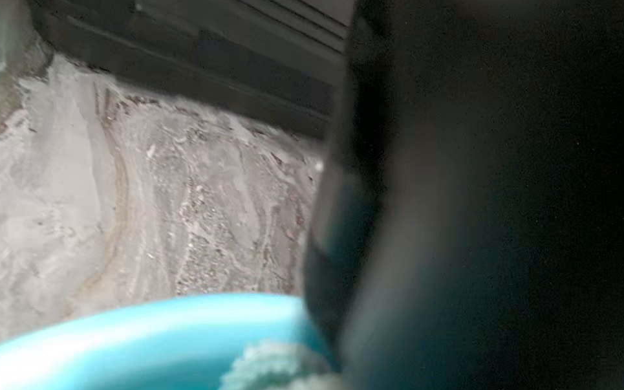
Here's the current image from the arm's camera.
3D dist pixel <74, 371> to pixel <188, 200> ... 25.6 centimeters.
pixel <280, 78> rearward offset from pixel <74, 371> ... 29.8 centimeters.
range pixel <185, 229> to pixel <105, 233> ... 5.1 centimeters.
